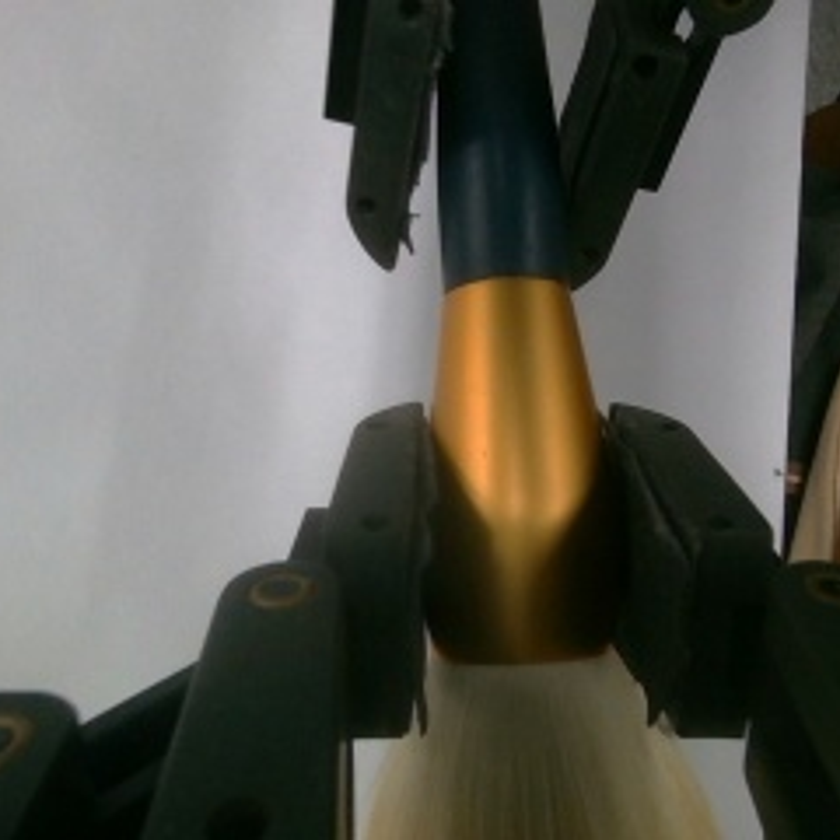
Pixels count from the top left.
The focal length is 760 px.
breadth of the gold ferrule located at (523, 575): 0.7 inches
camera depth of the gold ferrule located at (523, 575): 3.1 inches
the gold ferrule located at (523, 575) max extent: 1.5 inches
